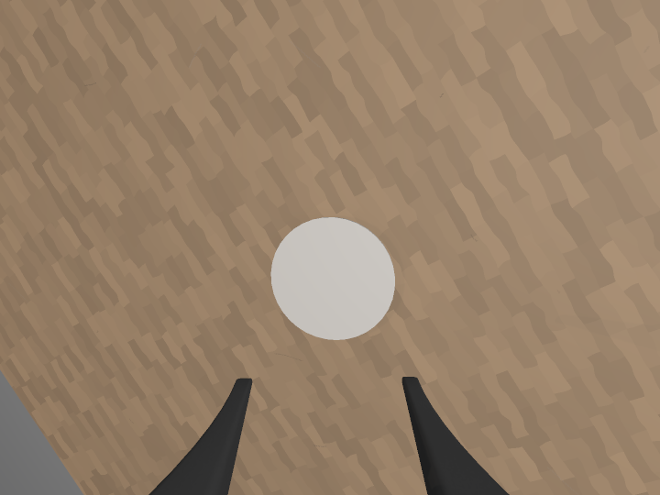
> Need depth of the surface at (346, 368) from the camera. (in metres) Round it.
It's 0.22m away.
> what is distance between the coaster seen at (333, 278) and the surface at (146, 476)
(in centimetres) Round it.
That's roughly 29cm.
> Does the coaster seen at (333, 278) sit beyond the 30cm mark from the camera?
No.
